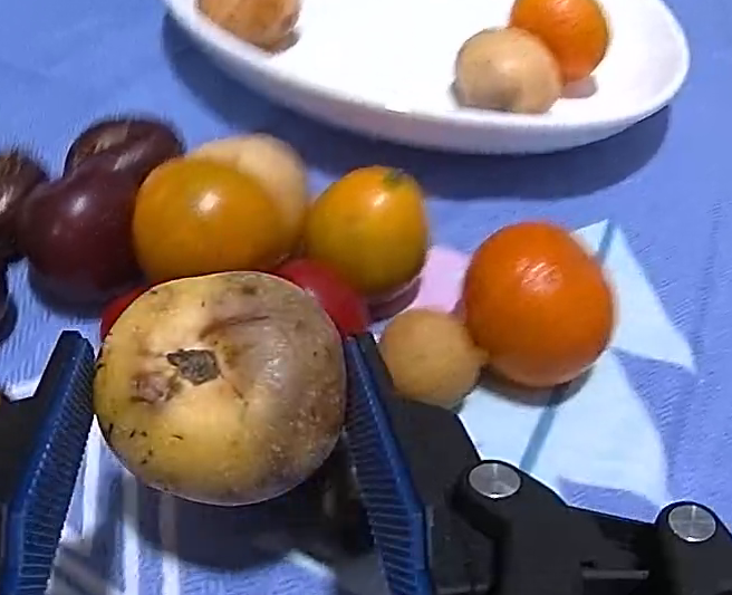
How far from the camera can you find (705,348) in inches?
8.45

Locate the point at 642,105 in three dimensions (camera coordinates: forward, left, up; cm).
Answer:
(24.0, -10.8, 6.7)

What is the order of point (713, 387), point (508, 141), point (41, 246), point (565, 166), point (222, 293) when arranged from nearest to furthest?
point (222, 293)
point (41, 246)
point (713, 387)
point (508, 141)
point (565, 166)

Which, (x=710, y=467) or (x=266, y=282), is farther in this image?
(x=710, y=467)

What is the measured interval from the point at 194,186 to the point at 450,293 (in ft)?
0.299

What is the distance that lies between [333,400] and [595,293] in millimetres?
91

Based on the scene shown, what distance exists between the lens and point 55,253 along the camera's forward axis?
17.1cm

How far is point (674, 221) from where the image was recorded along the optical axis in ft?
0.839

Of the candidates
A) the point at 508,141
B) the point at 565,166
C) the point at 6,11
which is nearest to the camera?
the point at 508,141

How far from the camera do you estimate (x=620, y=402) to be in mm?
197

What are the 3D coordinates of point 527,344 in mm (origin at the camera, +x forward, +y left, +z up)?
(175, -42, -13)

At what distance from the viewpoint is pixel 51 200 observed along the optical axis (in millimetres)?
173

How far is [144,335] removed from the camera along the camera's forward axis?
11.4 centimetres

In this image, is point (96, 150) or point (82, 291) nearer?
point (82, 291)

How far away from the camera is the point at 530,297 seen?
174 millimetres

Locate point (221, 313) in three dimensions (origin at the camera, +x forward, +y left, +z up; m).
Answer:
(0.116, 0.025, -0.003)

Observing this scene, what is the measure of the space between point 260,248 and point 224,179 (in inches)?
0.75

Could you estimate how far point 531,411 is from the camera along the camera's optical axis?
19.2cm

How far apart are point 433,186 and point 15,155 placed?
0.481ft

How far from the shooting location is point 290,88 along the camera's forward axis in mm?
224

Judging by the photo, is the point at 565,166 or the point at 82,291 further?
the point at 565,166

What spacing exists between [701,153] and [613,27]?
0.088 metres

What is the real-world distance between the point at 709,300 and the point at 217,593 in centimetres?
18.9
